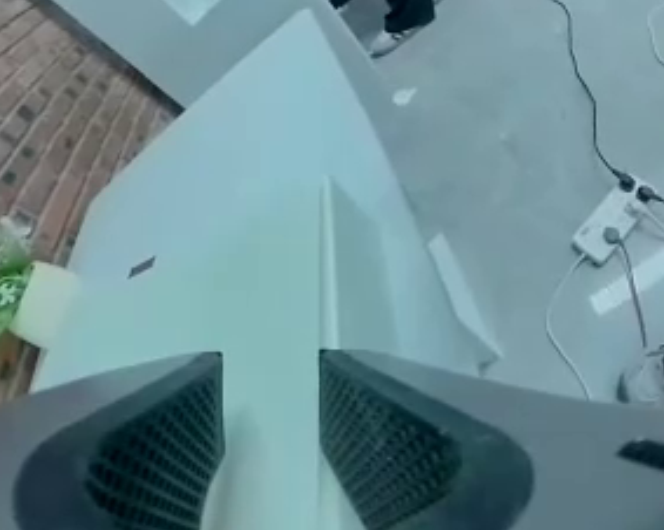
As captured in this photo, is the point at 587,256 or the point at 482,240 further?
the point at 482,240

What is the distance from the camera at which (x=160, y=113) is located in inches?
40.44

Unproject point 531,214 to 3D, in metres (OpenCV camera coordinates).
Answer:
(0.487, -0.104, 0.822)

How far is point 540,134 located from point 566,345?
541 mm

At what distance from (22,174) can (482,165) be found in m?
1.13

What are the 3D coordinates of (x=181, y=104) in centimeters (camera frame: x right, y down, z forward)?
(-51.7, -54.5, 105.9)

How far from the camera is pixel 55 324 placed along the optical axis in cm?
41.6

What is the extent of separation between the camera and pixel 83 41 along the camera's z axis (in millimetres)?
795

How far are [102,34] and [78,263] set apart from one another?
0.80 m

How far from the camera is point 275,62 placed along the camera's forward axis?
39.0cm

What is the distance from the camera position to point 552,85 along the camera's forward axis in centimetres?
88.1

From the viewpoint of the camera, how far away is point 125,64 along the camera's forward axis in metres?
0.95

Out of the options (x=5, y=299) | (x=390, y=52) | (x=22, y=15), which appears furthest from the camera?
(x=390, y=52)

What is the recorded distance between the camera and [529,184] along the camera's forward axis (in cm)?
84.6

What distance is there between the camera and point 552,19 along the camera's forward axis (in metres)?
0.94

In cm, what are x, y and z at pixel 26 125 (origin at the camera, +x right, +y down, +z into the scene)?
(-68.5, -28.3, 57.5)

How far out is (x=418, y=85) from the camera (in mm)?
1180

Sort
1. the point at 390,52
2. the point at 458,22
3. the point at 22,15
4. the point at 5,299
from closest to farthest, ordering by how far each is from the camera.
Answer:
the point at 5,299 < the point at 22,15 < the point at 458,22 < the point at 390,52

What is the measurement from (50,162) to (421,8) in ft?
4.84

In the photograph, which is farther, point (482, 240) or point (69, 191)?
point (482, 240)

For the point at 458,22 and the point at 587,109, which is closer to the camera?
the point at 587,109

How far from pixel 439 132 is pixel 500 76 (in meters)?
0.28

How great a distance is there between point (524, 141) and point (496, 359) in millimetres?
568
